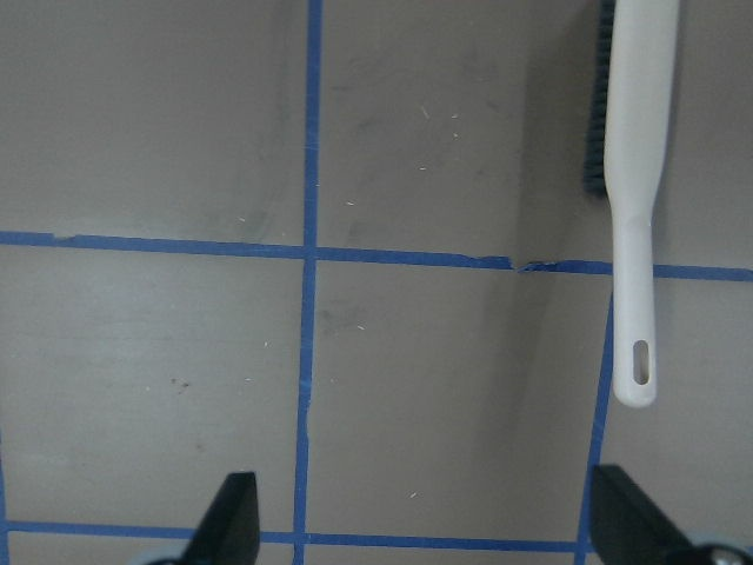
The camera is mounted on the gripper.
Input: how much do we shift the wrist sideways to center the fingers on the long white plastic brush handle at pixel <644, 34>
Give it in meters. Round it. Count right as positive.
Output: +0.15
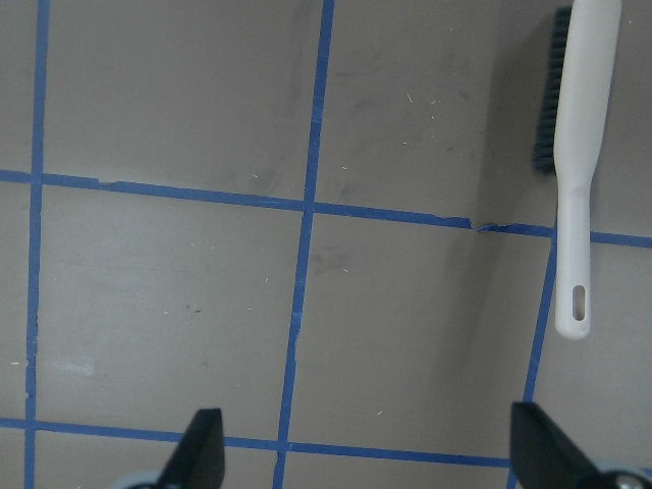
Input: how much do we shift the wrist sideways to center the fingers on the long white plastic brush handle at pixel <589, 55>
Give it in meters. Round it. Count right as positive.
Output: +0.19
